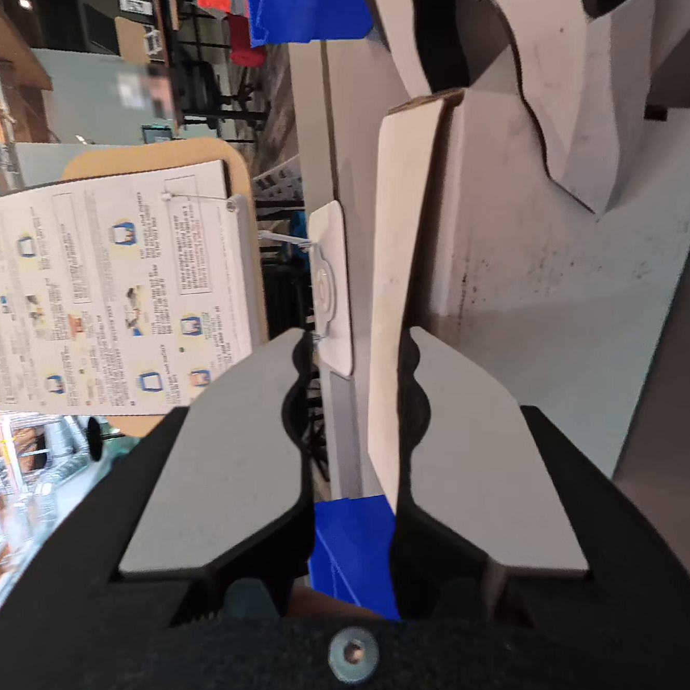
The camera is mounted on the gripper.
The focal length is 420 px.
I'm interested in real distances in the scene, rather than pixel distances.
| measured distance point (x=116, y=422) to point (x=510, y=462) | 580 mm |
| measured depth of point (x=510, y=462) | 77 mm |
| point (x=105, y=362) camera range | 538 mm |
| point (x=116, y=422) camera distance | 550 mm |
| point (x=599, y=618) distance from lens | 53 mm |
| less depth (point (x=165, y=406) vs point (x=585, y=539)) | point (x=585, y=539) |
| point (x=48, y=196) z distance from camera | 519 mm |
